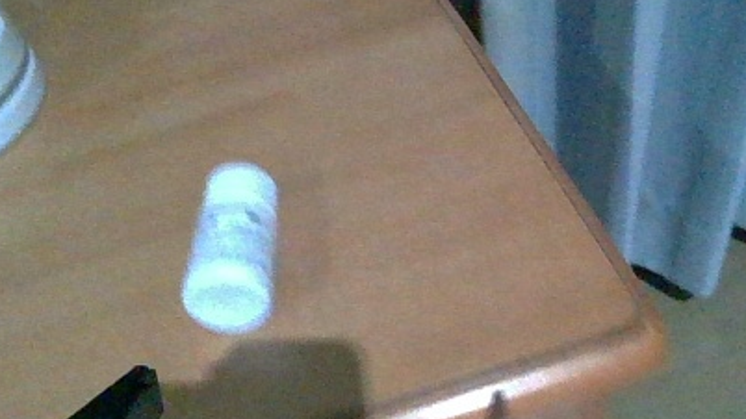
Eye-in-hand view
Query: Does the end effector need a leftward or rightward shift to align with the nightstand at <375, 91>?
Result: left
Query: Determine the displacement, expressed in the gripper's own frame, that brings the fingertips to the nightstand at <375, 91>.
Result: 0.7 inches to the left, then 2.0 inches down, then 10.6 inches forward
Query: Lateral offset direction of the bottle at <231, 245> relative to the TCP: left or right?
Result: left
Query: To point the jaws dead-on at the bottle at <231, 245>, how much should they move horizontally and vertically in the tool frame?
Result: 2.6 inches to the left, then 2.5 inches down
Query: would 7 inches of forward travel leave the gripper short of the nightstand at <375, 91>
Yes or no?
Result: yes
